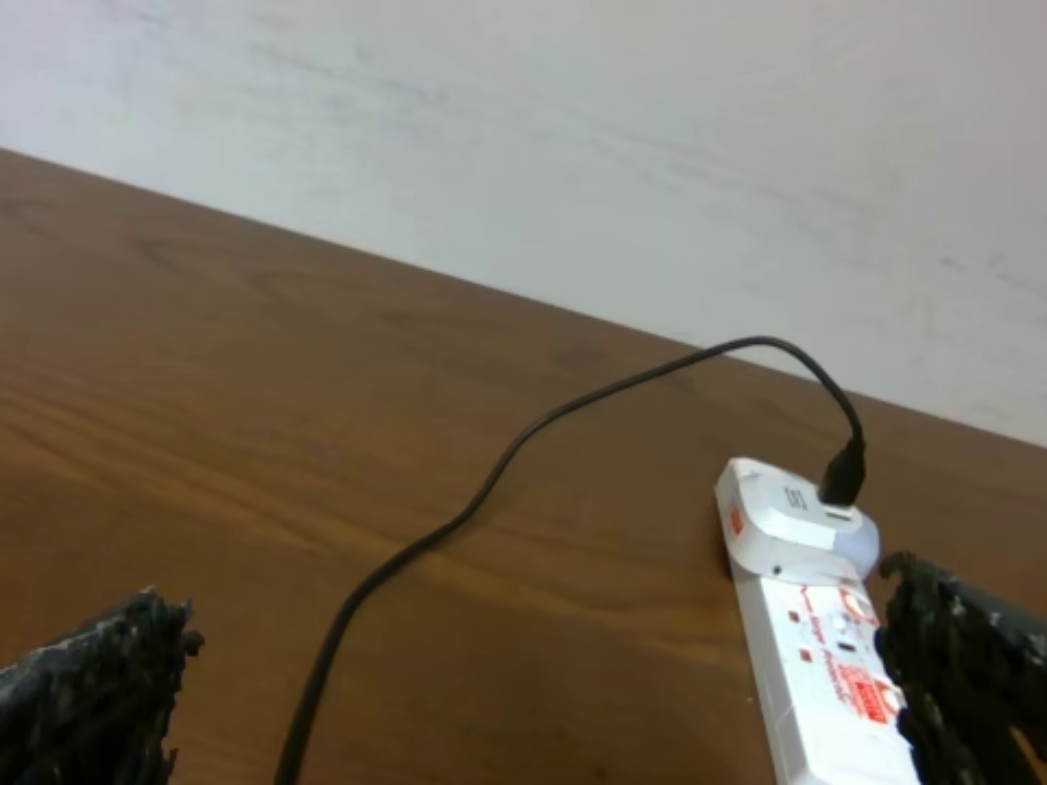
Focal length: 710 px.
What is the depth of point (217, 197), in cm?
62.6
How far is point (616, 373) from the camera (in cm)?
50.5
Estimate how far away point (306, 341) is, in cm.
44.9
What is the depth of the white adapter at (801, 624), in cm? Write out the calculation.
Real span ≈ 5.8 cm
Opposite edges: (747, 635), (873, 611)
Span in the image = √((873 - 747)² + (635 - 611)²) = 128 px
Distance from the camera = focal length · real span / span in the image = 710 · 5.8 / 128 = 32.2 cm
